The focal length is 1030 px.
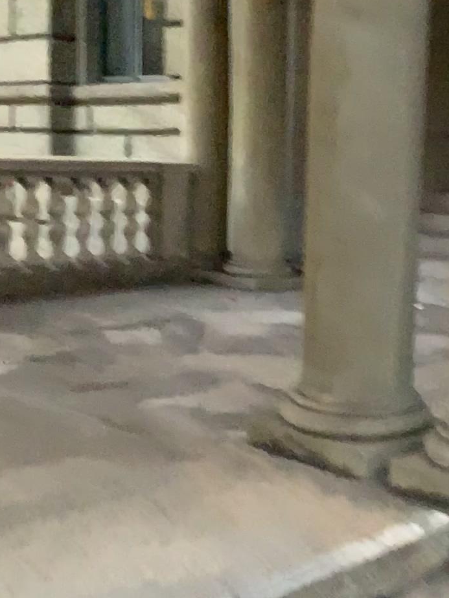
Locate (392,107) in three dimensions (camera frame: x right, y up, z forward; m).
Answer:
(0.57, 0.65, 3.47)

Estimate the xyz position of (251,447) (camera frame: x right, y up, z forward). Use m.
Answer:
(0.10, -0.55, 3.85)

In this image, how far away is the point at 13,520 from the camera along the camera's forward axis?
3.11 m

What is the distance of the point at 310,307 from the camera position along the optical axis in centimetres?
366

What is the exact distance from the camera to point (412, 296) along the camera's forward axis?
362 centimetres

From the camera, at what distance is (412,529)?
3099mm

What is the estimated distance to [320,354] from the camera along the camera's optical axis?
12.1 feet

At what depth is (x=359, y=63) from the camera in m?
3.47

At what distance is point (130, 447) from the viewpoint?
3.91 meters

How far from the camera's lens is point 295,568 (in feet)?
9.09

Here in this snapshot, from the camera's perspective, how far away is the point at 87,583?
2.67m
